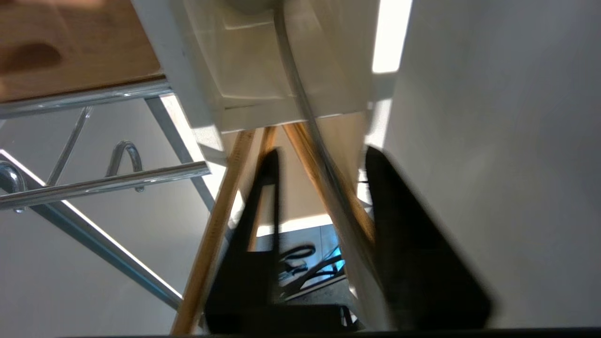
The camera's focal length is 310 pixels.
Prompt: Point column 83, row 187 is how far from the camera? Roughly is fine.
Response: 0.16 metres.

